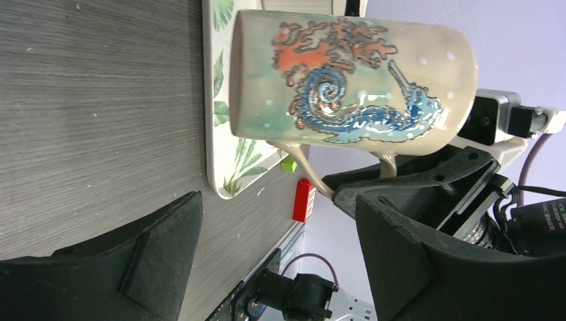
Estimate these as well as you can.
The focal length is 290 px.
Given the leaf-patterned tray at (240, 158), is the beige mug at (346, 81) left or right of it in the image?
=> right
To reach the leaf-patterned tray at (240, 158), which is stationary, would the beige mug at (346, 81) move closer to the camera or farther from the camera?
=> farther
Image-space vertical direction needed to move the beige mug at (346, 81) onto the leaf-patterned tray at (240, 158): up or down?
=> down
